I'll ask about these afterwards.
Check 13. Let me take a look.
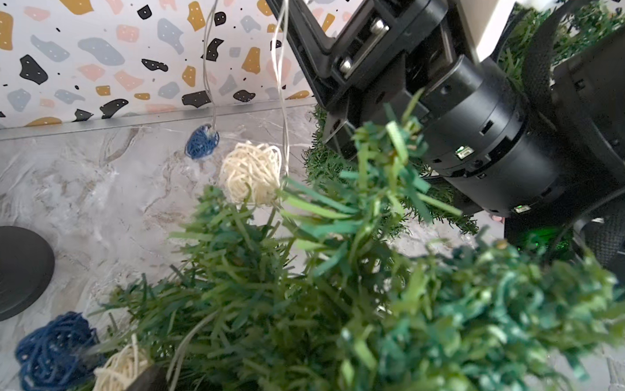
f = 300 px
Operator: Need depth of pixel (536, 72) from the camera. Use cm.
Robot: Approximately 16.2 centimetres.
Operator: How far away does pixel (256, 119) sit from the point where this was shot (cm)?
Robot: It's about 60.2 centimetres away.
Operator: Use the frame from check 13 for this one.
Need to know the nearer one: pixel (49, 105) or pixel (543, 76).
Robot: Pixel (543, 76) is closer to the camera.
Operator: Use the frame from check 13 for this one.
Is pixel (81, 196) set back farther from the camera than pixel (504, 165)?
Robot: Yep.
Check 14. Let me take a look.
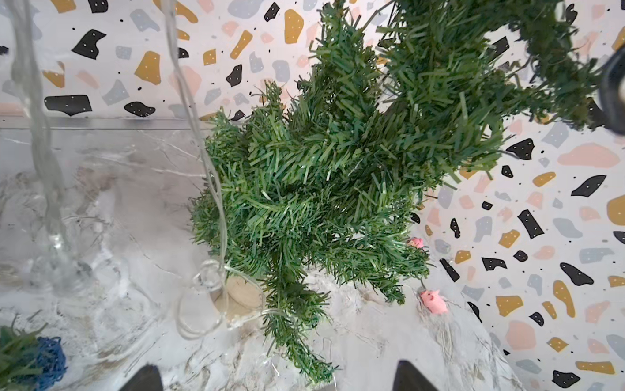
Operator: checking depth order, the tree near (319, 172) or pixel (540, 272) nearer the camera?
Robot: That would be the tree near (319, 172).
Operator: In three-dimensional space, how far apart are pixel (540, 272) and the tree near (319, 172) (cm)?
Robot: I get 62.0 centimetres.
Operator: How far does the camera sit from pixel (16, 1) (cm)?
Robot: I'd say 28.3 centimetres.
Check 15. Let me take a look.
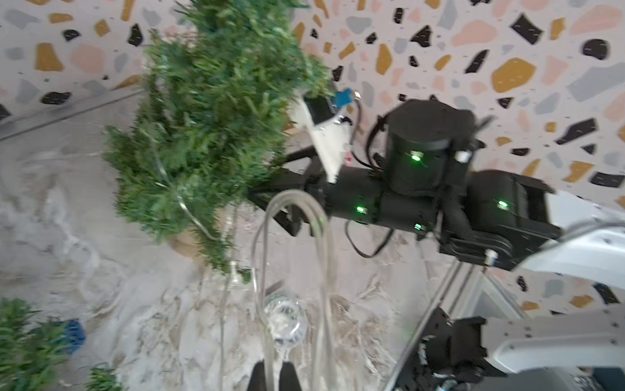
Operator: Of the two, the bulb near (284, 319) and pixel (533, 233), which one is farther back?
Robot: The bulb near (284, 319) is further away.
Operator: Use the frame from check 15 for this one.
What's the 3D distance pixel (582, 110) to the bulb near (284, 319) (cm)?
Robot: 61.0 centimetres
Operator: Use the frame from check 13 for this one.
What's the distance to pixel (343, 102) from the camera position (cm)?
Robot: It's 15.2 centimetres away.
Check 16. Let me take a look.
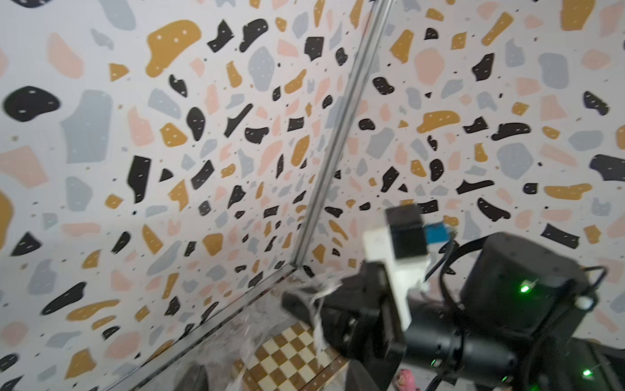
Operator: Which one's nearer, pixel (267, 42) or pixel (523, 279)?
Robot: Pixel (523, 279), by the look of it.
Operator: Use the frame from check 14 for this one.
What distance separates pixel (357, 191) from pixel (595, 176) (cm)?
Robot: That's roughly 56.3 centimetres.
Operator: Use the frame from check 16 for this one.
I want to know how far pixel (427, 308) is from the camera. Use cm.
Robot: That's 26.4 centimetres.
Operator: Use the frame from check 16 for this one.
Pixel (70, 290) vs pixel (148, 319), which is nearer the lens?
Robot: Pixel (70, 290), I think.
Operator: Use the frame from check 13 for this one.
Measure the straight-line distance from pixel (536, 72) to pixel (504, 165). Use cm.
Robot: roughly 4.5 centimetres
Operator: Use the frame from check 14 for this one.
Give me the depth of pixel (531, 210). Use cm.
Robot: 63.0 centimetres or so.
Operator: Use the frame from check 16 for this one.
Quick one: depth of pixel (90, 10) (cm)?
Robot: Pixel (90, 10) sits about 23.8 centimetres away.
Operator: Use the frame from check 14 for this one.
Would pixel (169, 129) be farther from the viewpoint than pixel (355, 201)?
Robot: Yep.
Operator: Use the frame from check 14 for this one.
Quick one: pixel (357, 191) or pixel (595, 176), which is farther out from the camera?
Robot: That would be pixel (595, 176).
